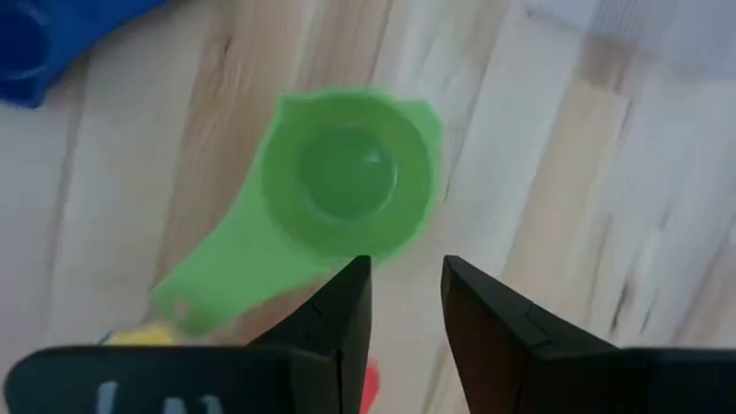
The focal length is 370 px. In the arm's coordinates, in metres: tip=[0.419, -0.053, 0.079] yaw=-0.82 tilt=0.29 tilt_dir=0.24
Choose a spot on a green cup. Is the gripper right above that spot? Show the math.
Green cup: at (336, 200)
Going straight down, the gripper lands at: (373, 229)
Error right in the image ~ -0.018 m
Error up in the image ~ 0.014 m
Image right, in the arm's axes = (cos(yaw), sin(yaw)) = (cos(-0.82), sin(-0.82)) = (0.682, -0.731)
Image up, in the arm's axes = (-sin(yaw), cos(yaw)) = (0.731, 0.682)
Move = error right * image right + error up * image up = -0.018 * (0.682, -0.731) + 0.014 * (0.731, 0.682) = (-0.002, 0.023) m
Goal = tip + move = (0.419, -0.053) + (-0.002, 0.023) = (0.417, -0.030) m
Length of the move = sqrt((-0.002)**2 + 0.023**2) = 0.023 m
Lined up (within 0.02 m)? 0.023 >= 0.02, so no
